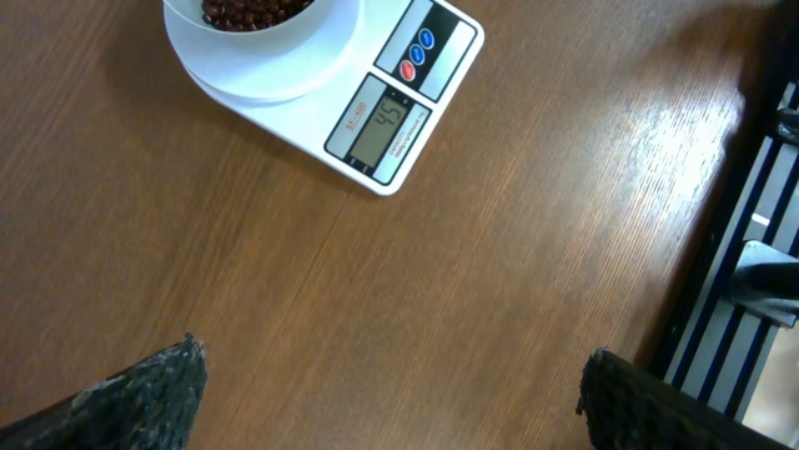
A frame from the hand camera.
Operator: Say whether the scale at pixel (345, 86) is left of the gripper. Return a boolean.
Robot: true
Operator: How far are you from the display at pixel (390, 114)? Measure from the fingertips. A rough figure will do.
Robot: 24 centimetres
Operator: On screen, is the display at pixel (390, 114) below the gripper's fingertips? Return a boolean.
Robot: false
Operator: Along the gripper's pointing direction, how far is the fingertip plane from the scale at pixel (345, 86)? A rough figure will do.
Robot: 24 centimetres
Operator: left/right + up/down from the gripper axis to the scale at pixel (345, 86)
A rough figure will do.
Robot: 4 centimetres left, then 3 centimetres up
